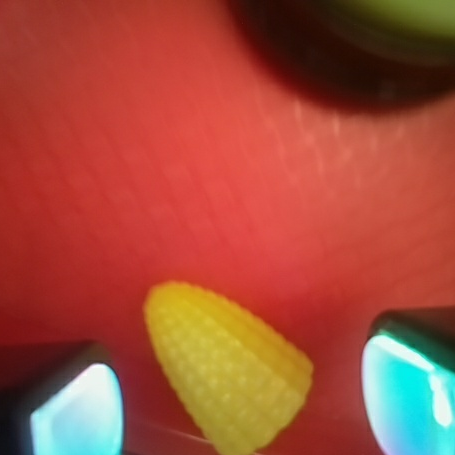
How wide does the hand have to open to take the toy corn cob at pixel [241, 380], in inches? That'd be about 1.0in.
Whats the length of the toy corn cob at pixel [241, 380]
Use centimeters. Around 4.3cm, longest side.
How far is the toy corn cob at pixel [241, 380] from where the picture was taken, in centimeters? Estimated at 6.9cm.
